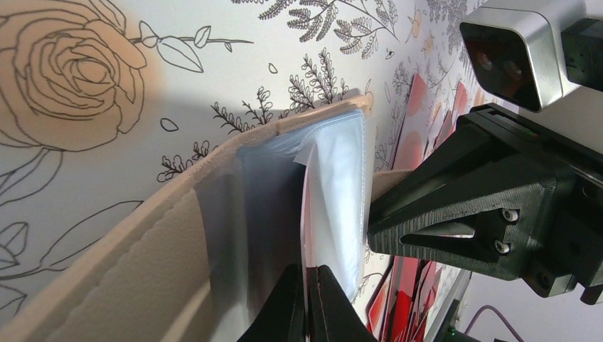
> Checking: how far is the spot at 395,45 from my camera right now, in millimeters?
The camera is 160 millimeters from the spot at 395,45.
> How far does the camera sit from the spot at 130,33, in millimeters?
61 millimeters, roughly.
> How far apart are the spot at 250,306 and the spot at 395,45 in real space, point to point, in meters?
Looks like 0.141 meters.
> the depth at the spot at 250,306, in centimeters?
That's 10.2 centimeters.
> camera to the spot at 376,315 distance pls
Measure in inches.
I'd say 8.5 inches.
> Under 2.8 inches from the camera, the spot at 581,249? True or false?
false
